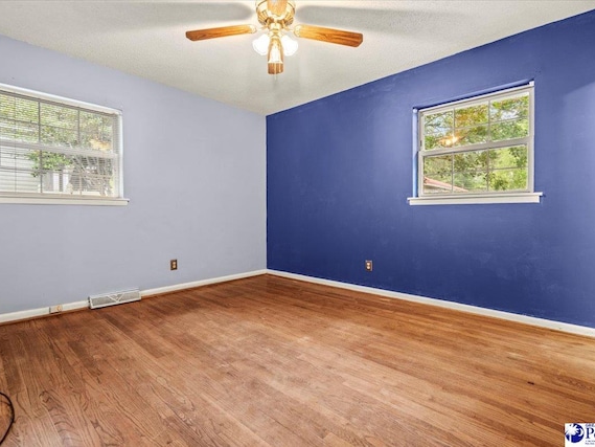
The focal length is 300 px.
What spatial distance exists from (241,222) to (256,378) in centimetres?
295

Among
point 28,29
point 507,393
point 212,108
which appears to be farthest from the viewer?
point 212,108

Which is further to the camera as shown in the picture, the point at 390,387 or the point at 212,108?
the point at 212,108

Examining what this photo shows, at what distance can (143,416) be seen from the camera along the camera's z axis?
142 cm

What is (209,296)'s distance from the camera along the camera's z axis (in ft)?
11.5

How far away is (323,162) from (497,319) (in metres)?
2.61

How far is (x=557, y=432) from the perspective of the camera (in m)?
1.27

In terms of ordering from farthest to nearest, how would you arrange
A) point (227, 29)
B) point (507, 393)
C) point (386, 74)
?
point (386, 74) → point (227, 29) → point (507, 393)

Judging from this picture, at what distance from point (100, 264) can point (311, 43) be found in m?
3.01

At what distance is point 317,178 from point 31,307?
331 cm

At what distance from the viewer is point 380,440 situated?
49.3 inches

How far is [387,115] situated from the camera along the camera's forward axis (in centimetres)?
345

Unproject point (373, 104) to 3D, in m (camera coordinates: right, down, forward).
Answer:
(0.90, -1.40, 3.56)

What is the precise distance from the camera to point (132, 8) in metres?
2.29

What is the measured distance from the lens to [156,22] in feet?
8.02

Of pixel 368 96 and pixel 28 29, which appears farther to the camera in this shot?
pixel 368 96

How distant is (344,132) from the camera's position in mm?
3850

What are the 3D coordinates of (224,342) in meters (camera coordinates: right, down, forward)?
(-0.54, 0.88, 2.24)

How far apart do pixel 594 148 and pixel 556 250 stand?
0.82 meters

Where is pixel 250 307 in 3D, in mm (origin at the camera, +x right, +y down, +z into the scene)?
(-479, 852, 3108)

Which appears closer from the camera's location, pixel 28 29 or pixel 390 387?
pixel 390 387

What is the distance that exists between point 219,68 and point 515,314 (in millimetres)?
3691

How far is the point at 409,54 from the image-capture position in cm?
296
